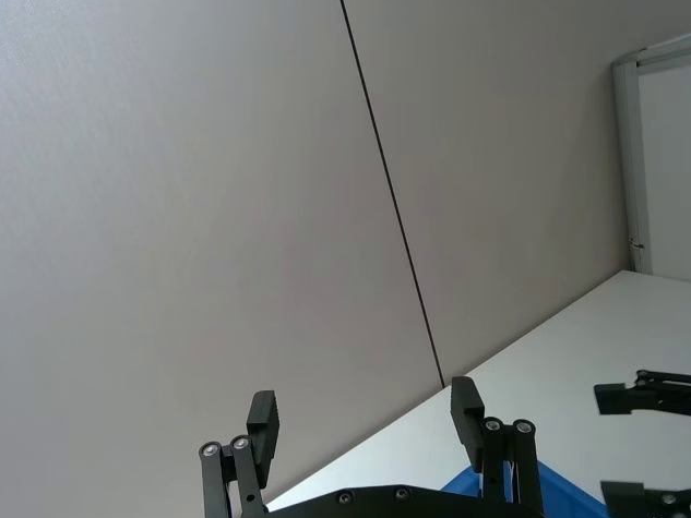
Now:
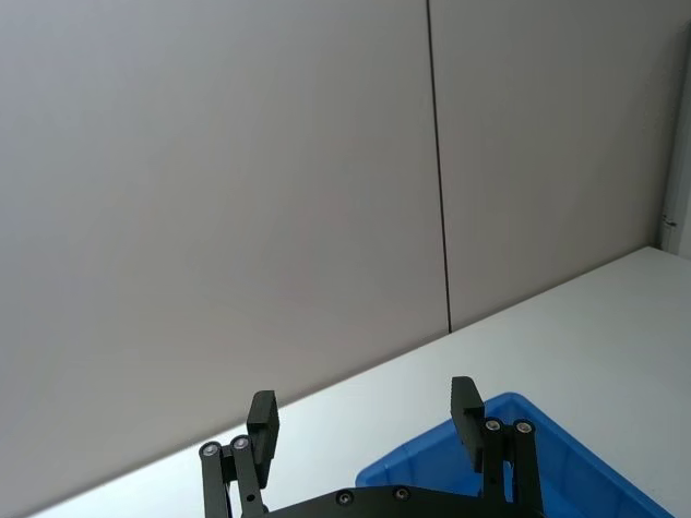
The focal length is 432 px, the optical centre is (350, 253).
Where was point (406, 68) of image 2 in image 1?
[357, 143]
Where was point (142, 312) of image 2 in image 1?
[128, 414]
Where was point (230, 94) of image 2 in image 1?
[194, 192]
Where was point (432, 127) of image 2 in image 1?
[391, 192]
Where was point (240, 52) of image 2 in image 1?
[199, 154]
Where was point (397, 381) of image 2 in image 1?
[397, 445]
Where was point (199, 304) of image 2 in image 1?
[185, 397]
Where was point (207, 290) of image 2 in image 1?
[193, 382]
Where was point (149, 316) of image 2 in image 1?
[135, 418]
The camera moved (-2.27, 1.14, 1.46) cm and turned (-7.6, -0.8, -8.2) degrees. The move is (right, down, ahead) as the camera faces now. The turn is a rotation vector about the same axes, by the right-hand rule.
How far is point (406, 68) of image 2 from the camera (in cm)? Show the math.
In image 1: (357, 143)
Lens distortion: small
Without the rotation = (357, 143) rotated by (7.6, 0.8, 8.2) degrees = (384, 82)
Shift in x = 384 - 406 = -22 px
Pixels from centre = 384 - 350 = 34 px
Depth = (focal length * move right - pixels from centre * move ahead) / shift = (432 * (-2.27) - 34 * 1.46) / (-22) = (-980.64 - 49.64) / (-22) = -1030.28 / (-22) = 46.8 cm
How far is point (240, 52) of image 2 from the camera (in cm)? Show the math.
In image 1: (199, 154)
Lens distortion: small
Without the rotation = (199, 154) rotated by (7.6, 0.8, 8.2) degrees = (220, 71)
Shift in x = 220 - 240 = -20 px
Pixels from centre = 220 - 350 = -130 px
Depth = (focal length * move right - pixels from centre * move ahead) / shift = (432 * (-2.27) - (-130) * 1.46) / (-20) = (-980.64 - (-189.8)) / (-20) = -790.84 / (-20) = 39.5 cm
